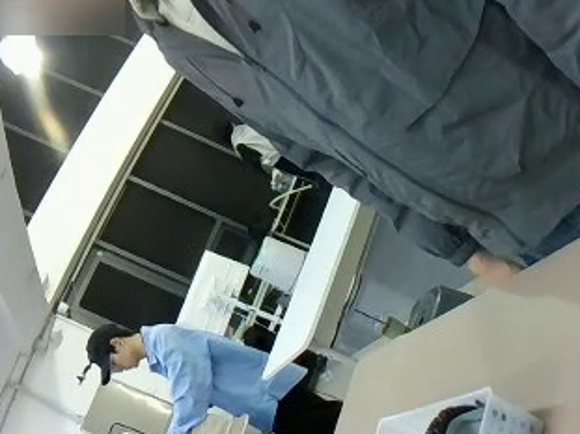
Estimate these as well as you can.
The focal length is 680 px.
Estimate the camera's range to the surface at x=150, y=259. Report lengths in cm. Return JSON.
=> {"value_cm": 551}
camera to the surface at x=159, y=198 distance pls
Report lengths in cm. Return JSON.
=> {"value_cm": 548}
What depth would a depth sensor at the camera report for the surface at x=198, y=233? Report lengths in cm. Return JSON.
=> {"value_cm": 547}
Estimate, in the real 3D scene, the distance from the surface at x=345, y=51 to the surface at x=284, y=120. Report lengths in cm. Return JSON.
=> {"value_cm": 17}
Where along the depth axis is the surface at x=345, y=51, counting from the camera? Report lengths in cm. Return JSON.
=> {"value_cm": 71}
Checking: how far is the surface at x=284, y=120 from my camera right now? Report lengths in cm. Return JSON.
=> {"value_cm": 85}
Depth estimate for the surface at x=105, y=254, please. Report lengths in cm. Return JSON.
=> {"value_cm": 552}
How far does the camera sit from the surface at x=258, y=196? Report lengths in cm. Return JSON.
=> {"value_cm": 546}
